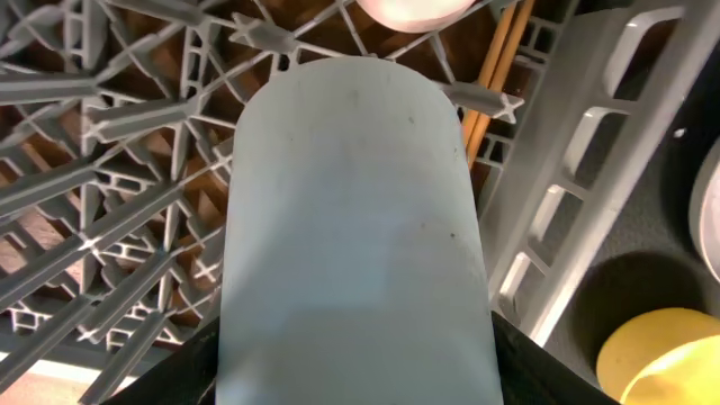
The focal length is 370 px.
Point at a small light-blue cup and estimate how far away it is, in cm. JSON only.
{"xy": [360, 225], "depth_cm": 6.8}
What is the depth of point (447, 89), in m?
0.208
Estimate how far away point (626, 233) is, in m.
0.264
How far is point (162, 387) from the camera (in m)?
0.068
